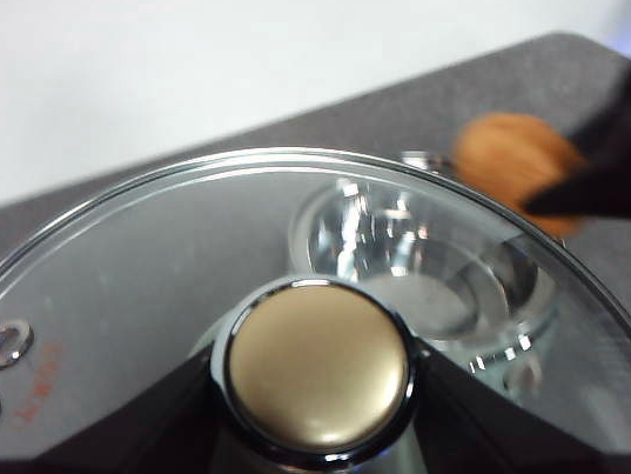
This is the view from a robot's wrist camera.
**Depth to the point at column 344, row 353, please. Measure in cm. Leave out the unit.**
10

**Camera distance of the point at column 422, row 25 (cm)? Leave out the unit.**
90

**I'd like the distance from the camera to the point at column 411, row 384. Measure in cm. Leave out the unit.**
11

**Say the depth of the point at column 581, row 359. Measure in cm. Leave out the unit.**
18

